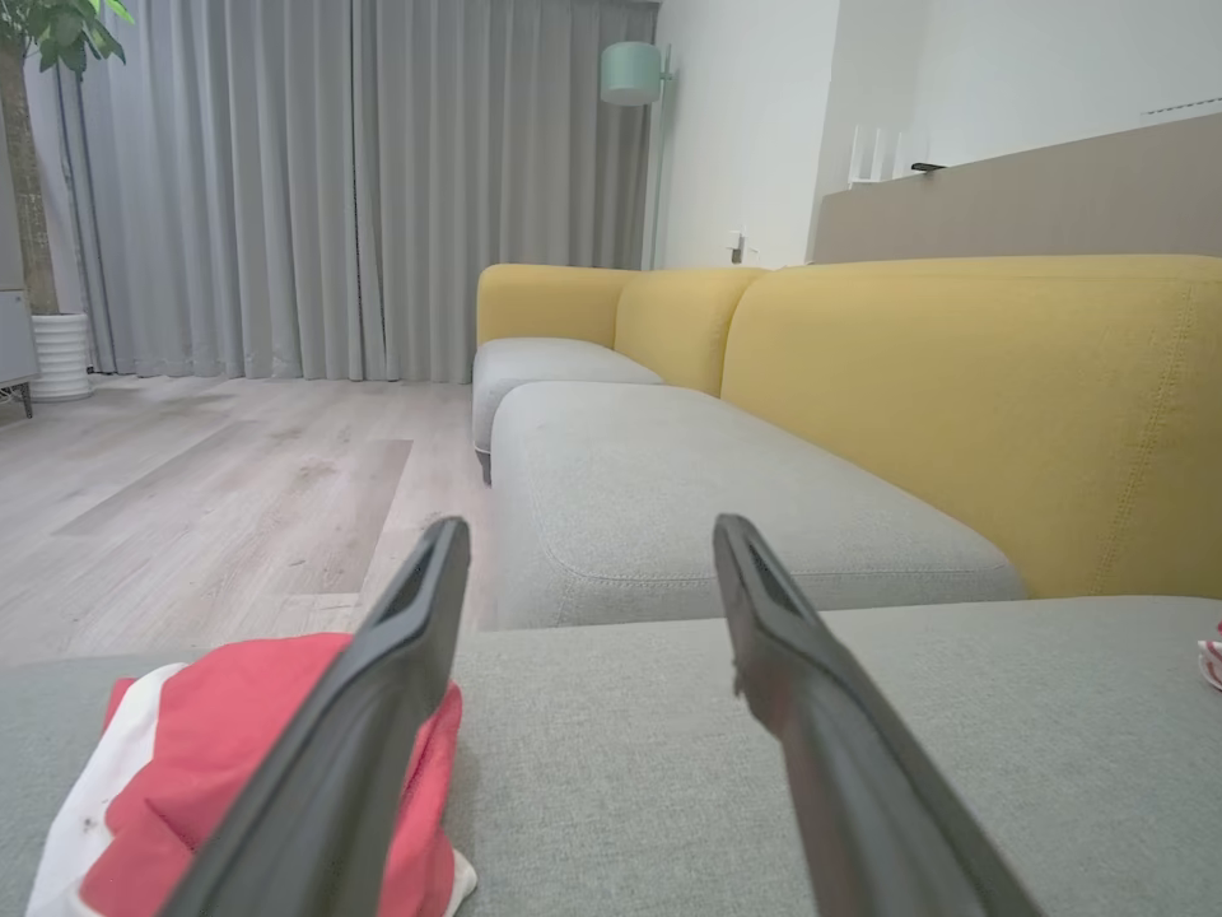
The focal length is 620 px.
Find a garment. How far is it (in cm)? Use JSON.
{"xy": [199, 717], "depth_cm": 26.1}
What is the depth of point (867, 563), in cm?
63.7
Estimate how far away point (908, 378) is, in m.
0.94
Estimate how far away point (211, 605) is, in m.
1.10
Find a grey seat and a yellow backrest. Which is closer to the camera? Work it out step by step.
Grey seat: at (1155, 806), depth ≈ 27.2 cm
Yellow backrest: at (1099, 396), depth ≈ 65.1 cm
Depths: 27.2 < 65.1
Closer: grey seat
